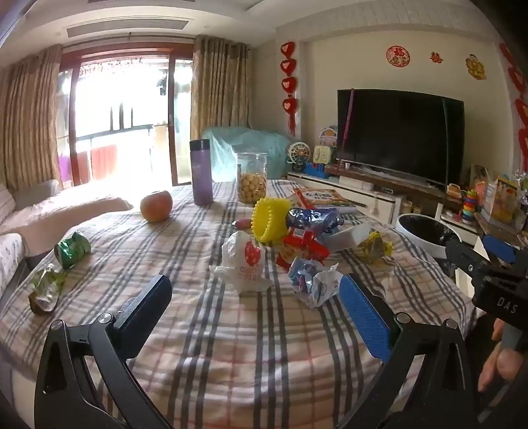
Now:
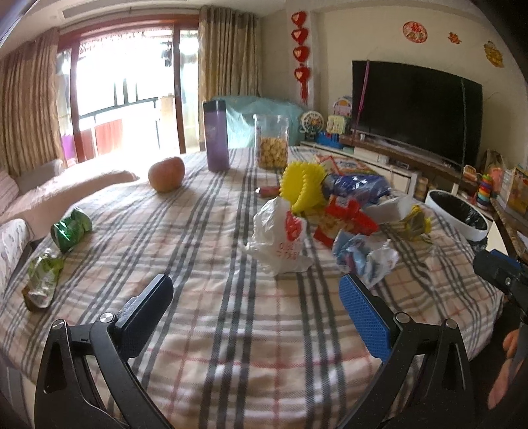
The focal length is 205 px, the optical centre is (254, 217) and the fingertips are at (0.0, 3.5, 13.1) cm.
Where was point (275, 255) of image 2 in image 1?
[237, 277]
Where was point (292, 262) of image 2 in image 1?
[253, 283]
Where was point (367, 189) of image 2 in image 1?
[320, 221]
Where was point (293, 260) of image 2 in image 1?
[253, 281]
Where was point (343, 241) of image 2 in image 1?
[298, 265]
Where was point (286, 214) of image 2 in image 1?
[246, 244]
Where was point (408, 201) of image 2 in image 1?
[364, 228]
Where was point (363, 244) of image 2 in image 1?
[314, 268]
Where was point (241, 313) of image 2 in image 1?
[208, 321]
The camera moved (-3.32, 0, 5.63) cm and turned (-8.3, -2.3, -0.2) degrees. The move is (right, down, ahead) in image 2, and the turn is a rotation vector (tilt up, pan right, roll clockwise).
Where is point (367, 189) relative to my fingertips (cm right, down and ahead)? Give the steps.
Match in image 1: (320, 221)
Lens distortion: too large to triangulate
Depth by eye ≈ 22.9 cm
Right of the camera ≈ 14.4 cm
Down from the camera ≈ -3.5 cm
Offset = (right, down, depth) - fingertips = (14.4, -3.5, 22.9) - (0.0, 3.5, 13.1) = (14.4, -7.0, 9.8) cm
If I closed now, would that point be between the fingertips? no
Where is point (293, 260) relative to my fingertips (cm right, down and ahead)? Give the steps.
Match in image 1: (253, 281)
Lens distortion: small
With the camera's turn undone = (253, 281) rotated by (8.3, 2.3, 0.2) degrees = (261, 250)
Shift in x = 261 - 293 = -32 px
Pixels from centre = 261 - 254 = 7 px
Depth = (focal length * move right - pixels from centre * move ahead) / shift = (205 * (-3.32) - 7 * 5.63) / (-32) = (-680.6 - 39.41) / (-32) = -720.01 / (-32) = 22.5 cm
Right of the camera ≈ 4.4 cm
Down from the camera ≈ 4.9 cm
Offset = (right, down, depth) - fingertips = (4.4, 4.9, 22.5) - (0.0, 3.5, 13.1) = (4.4, 1.4, 9.4) cm
If I closed now, would that point be between the fingertips? no
